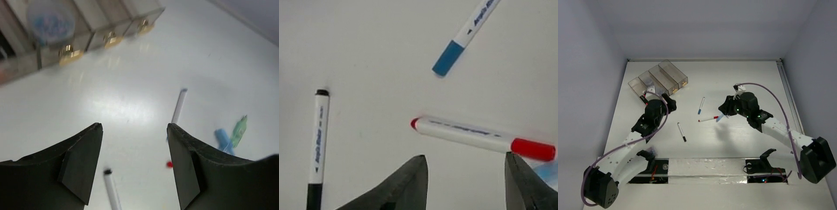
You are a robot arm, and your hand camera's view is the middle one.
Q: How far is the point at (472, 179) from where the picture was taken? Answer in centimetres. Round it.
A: around 28 centimetres
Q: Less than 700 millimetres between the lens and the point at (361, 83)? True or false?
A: true
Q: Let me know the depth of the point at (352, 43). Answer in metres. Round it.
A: around 0.38 metres
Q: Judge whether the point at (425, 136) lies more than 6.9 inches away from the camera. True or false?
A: true
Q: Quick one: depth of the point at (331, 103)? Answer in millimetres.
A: around 384 millimetres
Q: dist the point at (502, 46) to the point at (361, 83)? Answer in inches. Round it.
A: around 6 inches
